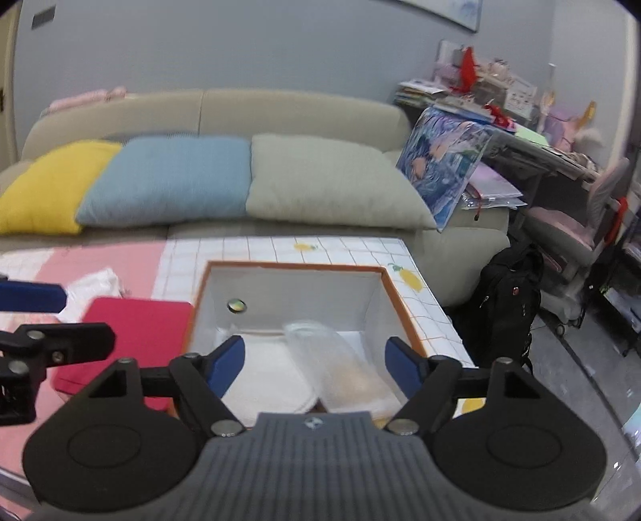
checking depth order, the black backpack at 505,301 or the cluttered desk at 533,148 nearer the camera?
the black backpack

Which one is less deep in the scene, the open orange box at 385,281 or the chair at 569,229?
the open orange box

How far into the scene is the beige sofa at 281,108, counting from the camera? [centimetres] A rough figure will do. Don't use digits.
one hundred thirteen centimetres

I need to know: is pixel 528,171 over 200 centimetres from the camera?
no

Which sits further from the lens, pixel 496,225 or pixel 210,402?
pixel 496,225

Estimate how far from the lens pixel 121,389 is. [centimetres] A rough figure will do. Don't use digits.
seven centimetres

